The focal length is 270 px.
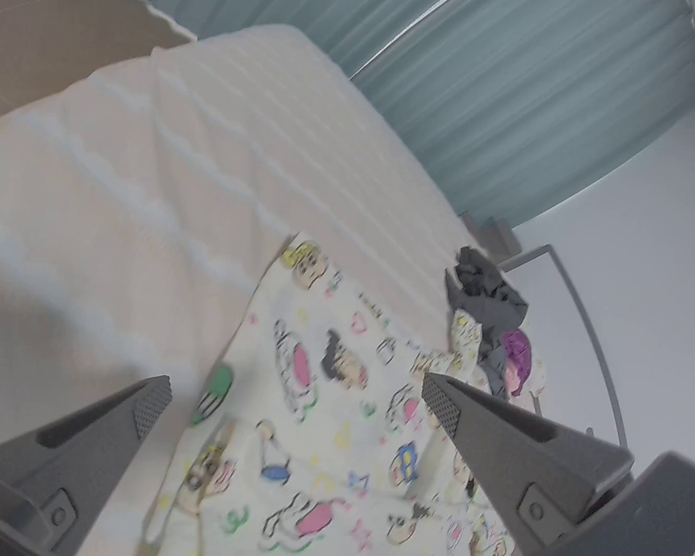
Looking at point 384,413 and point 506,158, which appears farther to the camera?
point 506,158

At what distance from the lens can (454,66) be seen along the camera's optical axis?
3.516 feet

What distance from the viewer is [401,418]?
9.76 inches

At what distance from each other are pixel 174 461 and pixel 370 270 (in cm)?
28.4

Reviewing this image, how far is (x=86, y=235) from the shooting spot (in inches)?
3.95

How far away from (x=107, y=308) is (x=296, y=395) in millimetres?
130

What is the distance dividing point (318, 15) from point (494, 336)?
4.616ft

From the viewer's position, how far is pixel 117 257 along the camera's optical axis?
0.113 metres

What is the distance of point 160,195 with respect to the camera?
14.6 cm

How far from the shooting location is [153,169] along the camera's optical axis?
5.77 inches

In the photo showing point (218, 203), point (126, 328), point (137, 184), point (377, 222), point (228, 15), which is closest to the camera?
point (126, 328)

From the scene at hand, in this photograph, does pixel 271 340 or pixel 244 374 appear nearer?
pixel 244 374

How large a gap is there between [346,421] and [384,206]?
0.385 m

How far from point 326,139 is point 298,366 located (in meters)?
0.378

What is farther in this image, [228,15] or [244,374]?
[228,15]

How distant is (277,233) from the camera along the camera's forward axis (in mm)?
229

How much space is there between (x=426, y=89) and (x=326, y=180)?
4.046 feet

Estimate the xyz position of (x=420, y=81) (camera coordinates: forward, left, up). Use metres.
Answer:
(1.138, -0.405, 0.953)

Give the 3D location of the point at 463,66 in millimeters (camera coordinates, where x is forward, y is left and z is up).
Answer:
(1066, -625, 1008)

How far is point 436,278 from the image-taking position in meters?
0.577

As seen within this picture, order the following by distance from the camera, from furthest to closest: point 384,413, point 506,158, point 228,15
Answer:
point 506,158
point 228,15
point 384,413

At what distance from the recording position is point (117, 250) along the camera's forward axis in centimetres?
11.4

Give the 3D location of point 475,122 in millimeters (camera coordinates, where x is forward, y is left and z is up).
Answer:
(1311, -743, 830)
